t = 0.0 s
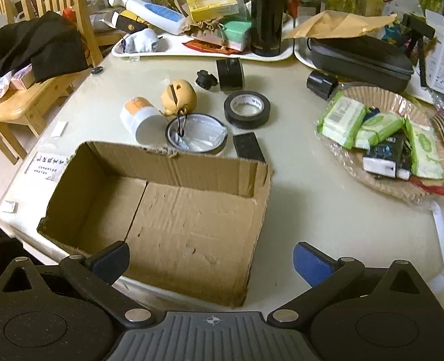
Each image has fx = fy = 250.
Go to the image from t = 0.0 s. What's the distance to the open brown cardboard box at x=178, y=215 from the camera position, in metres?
0.300m.
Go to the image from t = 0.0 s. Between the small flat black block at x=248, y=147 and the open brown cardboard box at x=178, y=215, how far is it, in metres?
0.128m.
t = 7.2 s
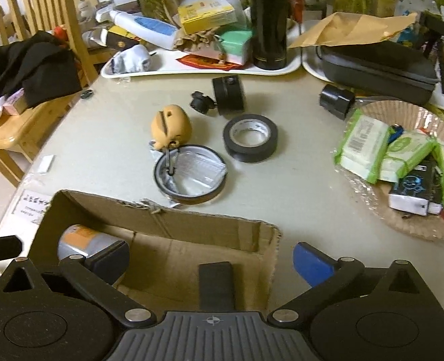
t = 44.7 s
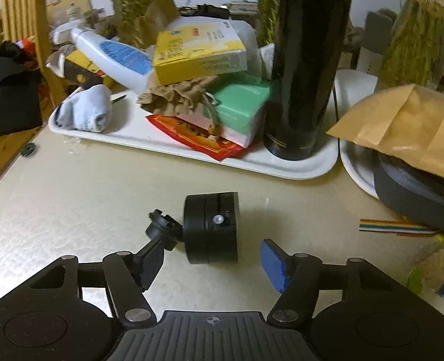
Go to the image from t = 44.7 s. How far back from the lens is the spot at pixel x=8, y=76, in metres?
0.405m.
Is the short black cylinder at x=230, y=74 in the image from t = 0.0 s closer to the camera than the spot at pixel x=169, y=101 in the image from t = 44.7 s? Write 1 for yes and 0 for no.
0
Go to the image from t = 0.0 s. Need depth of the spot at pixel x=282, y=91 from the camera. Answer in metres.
0.420m.
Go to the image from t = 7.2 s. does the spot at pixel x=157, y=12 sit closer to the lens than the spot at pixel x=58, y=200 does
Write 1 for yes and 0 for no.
0
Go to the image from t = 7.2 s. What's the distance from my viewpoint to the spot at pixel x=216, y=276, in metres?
0.224m.
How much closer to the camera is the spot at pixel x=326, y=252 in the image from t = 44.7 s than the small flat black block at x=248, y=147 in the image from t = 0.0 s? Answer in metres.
0.121m.
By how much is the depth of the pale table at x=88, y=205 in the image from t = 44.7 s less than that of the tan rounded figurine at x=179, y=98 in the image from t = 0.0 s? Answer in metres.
0.113m.
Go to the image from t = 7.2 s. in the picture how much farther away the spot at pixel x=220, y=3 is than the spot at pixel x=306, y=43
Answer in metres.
0.064m.
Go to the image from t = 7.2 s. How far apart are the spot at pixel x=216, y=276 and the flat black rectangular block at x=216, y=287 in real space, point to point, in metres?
0.011m.
